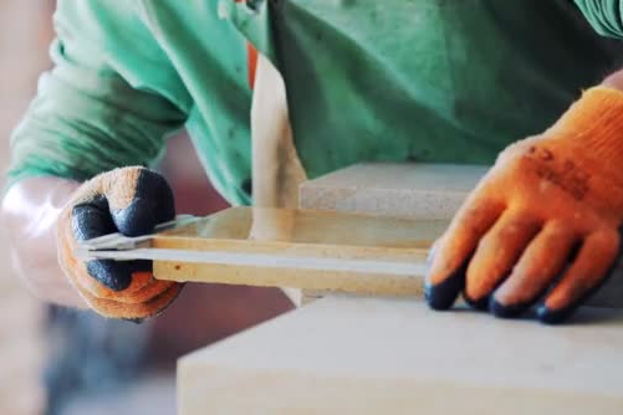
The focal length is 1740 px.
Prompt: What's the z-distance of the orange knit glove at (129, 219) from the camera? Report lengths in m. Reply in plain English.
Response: 1.23m.

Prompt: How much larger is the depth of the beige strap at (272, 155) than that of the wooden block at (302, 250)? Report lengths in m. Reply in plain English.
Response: It's 0.36m deeper.

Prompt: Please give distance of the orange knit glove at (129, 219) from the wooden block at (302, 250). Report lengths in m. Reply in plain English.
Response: 0.14m

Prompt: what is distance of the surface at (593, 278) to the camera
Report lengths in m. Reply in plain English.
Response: Its depth is about 1.10m.

